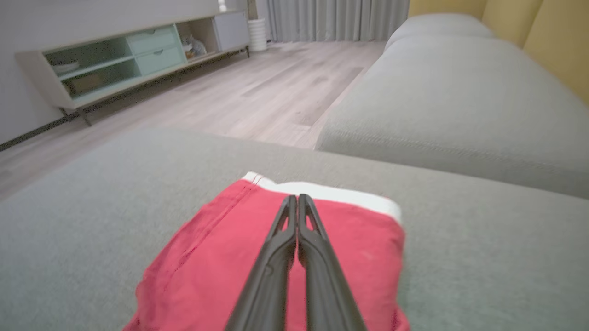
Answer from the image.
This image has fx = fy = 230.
Q: Distance of the spot at (187, 76) from the lens (millimeters)? Return JSON.
A: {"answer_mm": 2307}
Q: What's the as-the-crow-flies distance from the spot at (187, 76) to the spot at (108, 102) (millimeters)? Return JSON.
A: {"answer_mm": 765}
Q: Which is farther out, the spot at (456, 306) or the spot at (425, 49)? Return JSON.
A: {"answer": "spot at (425, 49)"}
Q: Between the spot at (425, 49) and the spot at (456, 306), what's the distance (millimeters)? Return JSON.
A: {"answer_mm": 960}
